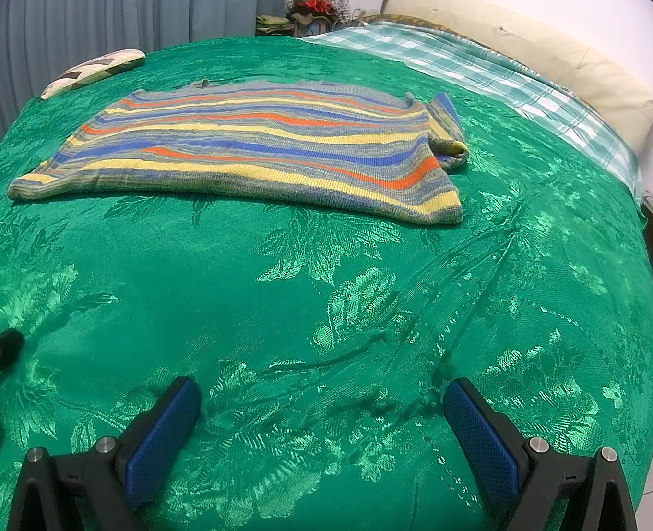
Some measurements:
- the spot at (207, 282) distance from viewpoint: 0.115 meters.
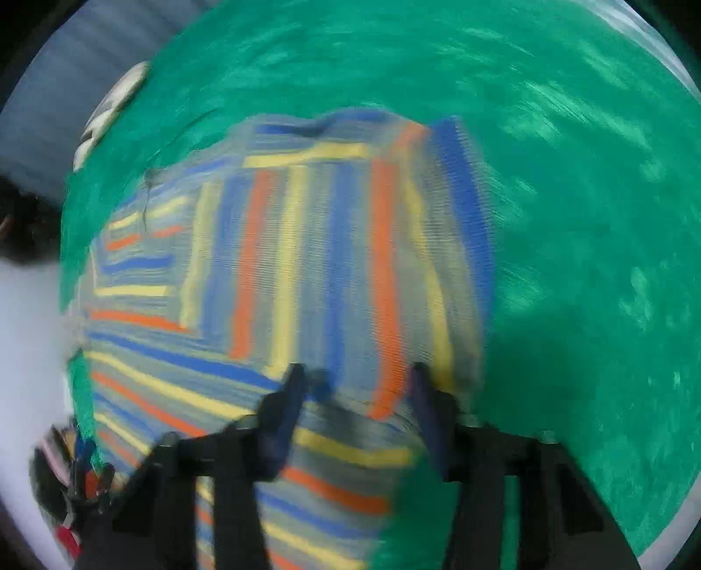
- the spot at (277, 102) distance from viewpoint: 0.170 meters.
